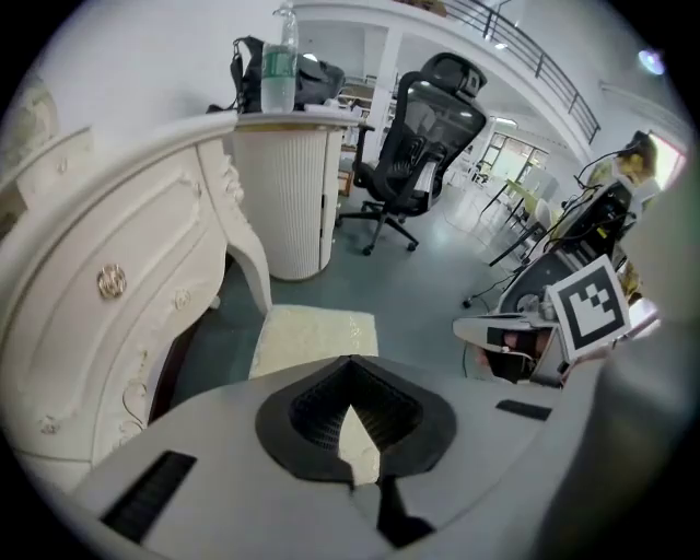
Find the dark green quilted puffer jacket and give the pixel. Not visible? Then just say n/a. n/a
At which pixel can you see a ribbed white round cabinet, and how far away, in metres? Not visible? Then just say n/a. 287,186, 0.48 meters
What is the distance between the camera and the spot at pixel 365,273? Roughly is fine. 1.01 meters
